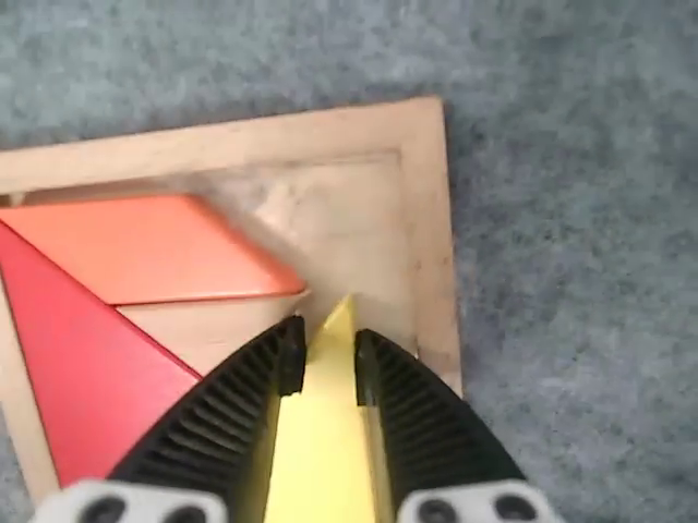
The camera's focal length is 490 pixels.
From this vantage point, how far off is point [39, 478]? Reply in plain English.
About 150 mm from the camera.

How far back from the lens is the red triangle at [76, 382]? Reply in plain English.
About 140 mm from the camera.

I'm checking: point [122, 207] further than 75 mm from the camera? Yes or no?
Yes.

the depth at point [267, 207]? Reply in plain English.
It's roughly 125 mm from the lens.

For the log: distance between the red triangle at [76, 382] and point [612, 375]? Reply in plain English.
Close to 143 mm.

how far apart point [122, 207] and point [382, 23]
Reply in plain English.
I get 77 mm.

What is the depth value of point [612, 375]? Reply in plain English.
Roughly 125 mm.

